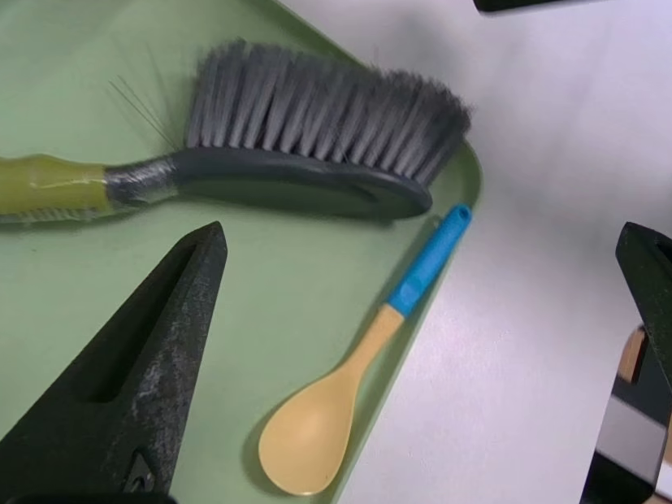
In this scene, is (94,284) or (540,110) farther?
(540,110)

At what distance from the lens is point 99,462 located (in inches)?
2.65

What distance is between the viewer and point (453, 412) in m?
0.29

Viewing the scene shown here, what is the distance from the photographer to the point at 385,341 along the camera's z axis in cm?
28.0

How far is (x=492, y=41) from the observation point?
1.216 feet

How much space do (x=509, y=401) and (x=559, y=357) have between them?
47 mm

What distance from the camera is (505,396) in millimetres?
301

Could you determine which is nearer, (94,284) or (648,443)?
(94,284)

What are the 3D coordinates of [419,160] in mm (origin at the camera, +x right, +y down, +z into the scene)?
(45, -48, 275)

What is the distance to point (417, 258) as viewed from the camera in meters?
0.30

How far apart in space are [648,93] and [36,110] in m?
0.43

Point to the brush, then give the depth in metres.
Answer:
(201, 160), 0.247 metres

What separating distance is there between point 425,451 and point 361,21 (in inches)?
10.47

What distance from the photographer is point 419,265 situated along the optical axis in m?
0.29

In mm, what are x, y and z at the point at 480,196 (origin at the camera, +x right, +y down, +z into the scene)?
(91, -35, 323)

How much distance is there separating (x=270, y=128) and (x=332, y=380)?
12.9cm

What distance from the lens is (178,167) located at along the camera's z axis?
246 mm

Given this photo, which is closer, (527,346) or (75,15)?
(75,15)
